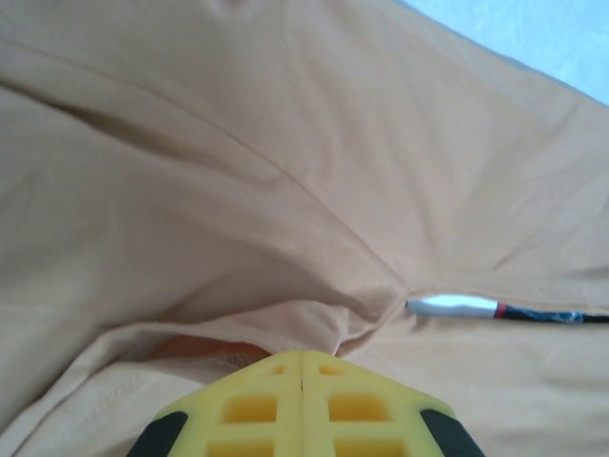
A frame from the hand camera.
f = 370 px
(1) Compute the depth difference, pixel x=252, y=125 minus pixel x=226, y=405.
Solution: About 6.6 centimeters.
(2) camera-to-tan cloth seen at x=286, y=190 minus camera-to-pixel x=253, y=415?
Solution: About 7.2 centimeters.
(3) Estimate the camera's range to pixel x=265, y=88.
Solution: About 13.3 centimeters.
(4) If you stretched a string from pixel x=226, y=405 straight to the tan cloth seen at x=286, y=190, how long would it be?
Solution: About 8.9 centimeters.
(5) Could you estimate how far pixel x=271, y=248 is from the camera?
Solution: About 14.6 centimeters.
(6) Not the pixel distance, the real one: how far is pixel x=253, y=415 from pixel x=289, y=62?
Solution: About 11.5 centimeters.
